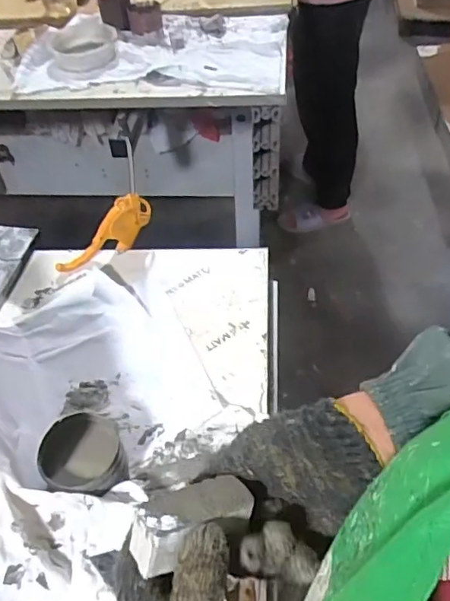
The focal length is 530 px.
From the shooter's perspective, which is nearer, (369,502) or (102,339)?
(369,502)

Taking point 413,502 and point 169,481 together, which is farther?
point 169,481

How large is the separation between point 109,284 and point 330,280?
131.0 cm

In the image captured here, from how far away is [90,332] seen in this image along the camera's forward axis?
0.555 metres

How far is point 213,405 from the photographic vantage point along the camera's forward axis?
48.6cm

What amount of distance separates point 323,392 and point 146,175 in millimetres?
818

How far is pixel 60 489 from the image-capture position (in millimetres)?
397

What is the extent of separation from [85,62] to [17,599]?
0.907m

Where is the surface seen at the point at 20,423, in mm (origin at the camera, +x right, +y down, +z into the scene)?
(-177, 106, 457)

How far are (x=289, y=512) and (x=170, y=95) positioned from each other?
770mm

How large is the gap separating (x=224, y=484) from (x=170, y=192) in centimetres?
137.4

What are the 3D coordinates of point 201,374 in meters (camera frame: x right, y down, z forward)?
(-0.023, 0.071, 0.514)

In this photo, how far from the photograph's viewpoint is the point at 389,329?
167.4 cm

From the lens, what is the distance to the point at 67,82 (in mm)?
973

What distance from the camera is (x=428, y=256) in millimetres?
1868

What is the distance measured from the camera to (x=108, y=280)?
1.924ft

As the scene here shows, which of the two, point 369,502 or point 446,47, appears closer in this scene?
point 369,502

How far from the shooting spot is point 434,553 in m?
0.179

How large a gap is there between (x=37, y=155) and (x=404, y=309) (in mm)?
1229

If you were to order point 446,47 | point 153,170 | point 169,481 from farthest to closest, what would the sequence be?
point 446,47 > point 153,170 > point 169,481

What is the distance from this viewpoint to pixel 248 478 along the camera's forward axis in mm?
335

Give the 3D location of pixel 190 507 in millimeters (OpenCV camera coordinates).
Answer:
(-20, 116, 301)

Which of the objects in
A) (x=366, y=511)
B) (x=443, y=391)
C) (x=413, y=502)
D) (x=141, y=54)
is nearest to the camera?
(x=413, y=502)
